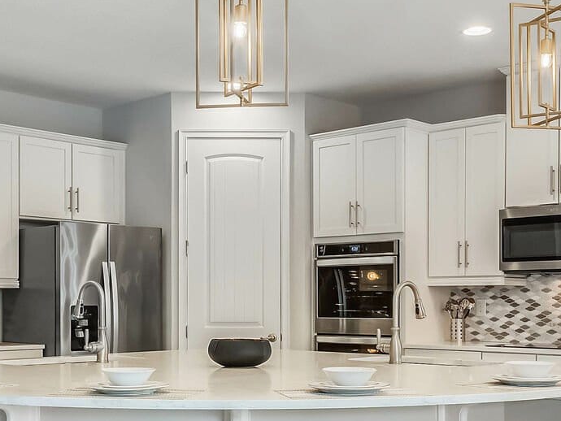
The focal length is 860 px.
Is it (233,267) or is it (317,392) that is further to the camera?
(233,267)

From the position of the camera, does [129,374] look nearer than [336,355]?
Yes

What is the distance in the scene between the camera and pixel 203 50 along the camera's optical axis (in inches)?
201

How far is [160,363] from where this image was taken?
3.64 m

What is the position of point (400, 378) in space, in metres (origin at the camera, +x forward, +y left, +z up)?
(2.97, -0.41, -0.58)

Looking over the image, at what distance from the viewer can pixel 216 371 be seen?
129 inches

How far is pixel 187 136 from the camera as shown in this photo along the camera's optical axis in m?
6.06

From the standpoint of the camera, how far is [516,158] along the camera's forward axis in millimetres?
5399

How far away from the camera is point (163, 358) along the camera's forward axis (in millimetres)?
3935

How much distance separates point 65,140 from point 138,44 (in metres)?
1.35

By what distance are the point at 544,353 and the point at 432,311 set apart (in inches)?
40.0

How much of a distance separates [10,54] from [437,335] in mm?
3306

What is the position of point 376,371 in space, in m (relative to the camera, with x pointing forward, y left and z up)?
(3.21, -0.36, -0.60)

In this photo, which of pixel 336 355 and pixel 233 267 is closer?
pixel 336 355

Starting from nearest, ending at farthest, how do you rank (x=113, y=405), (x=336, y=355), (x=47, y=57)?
(x=113, y=405) < (x=336, y=355) < (x=47, y=57)

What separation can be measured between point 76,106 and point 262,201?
1693 mm

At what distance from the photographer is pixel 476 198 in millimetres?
5585

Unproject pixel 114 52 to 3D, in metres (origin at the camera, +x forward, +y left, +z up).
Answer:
(5.14, 0.98, 0.92)

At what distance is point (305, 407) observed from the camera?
2.34 m

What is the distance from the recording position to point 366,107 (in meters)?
6.65

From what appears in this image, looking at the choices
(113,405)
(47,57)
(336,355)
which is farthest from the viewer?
(47,57)

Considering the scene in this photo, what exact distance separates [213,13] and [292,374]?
207 centimetres

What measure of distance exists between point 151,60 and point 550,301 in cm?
293
